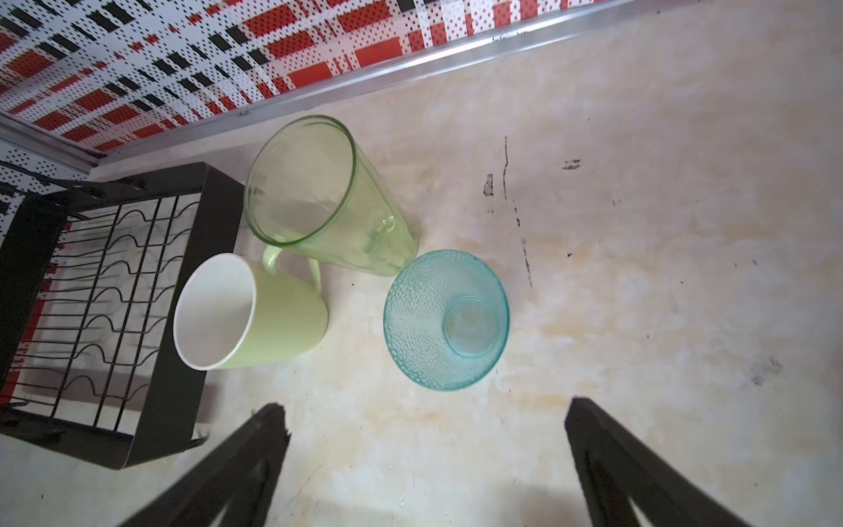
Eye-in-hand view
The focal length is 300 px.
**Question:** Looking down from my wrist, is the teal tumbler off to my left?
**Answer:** No.

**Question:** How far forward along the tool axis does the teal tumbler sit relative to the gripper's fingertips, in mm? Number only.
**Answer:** 166

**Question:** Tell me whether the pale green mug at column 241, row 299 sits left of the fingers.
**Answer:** Yes.

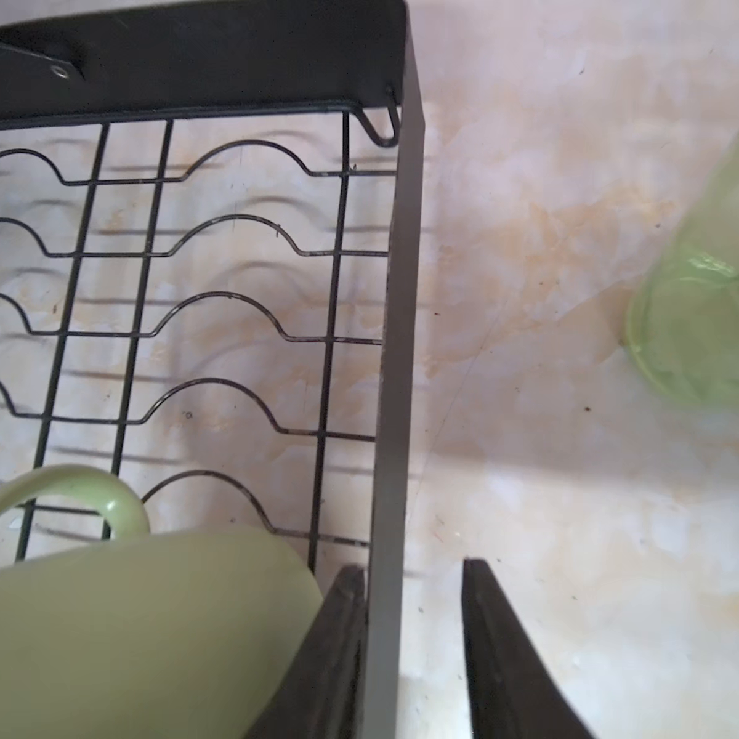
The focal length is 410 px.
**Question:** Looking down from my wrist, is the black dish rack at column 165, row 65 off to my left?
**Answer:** Yes.

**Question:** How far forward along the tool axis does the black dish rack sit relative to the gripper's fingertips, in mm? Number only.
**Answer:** 136

